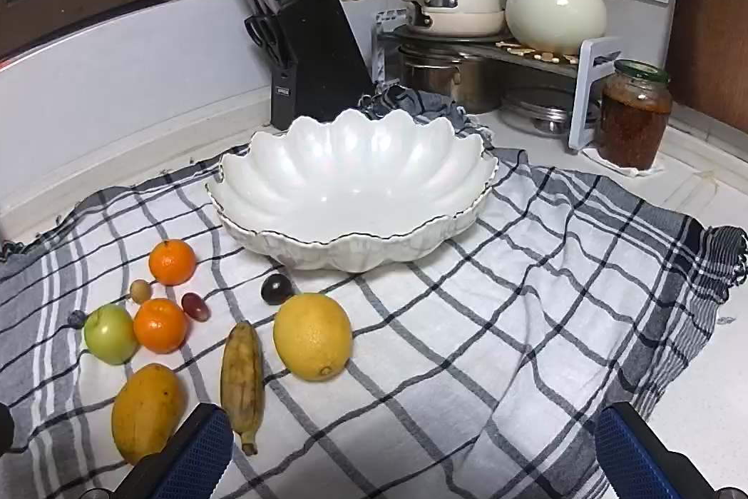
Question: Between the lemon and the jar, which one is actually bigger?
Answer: The jar.

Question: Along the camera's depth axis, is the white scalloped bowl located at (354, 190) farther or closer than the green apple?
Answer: Farther.

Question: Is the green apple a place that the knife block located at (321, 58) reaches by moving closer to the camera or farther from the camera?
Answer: Closer.

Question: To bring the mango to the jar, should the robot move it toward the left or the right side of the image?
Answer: Right.

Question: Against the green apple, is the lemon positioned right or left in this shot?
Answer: Right.

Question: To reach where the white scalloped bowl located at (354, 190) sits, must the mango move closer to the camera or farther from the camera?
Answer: Farther.

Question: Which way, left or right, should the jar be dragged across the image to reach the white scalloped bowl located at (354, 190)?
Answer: Left.

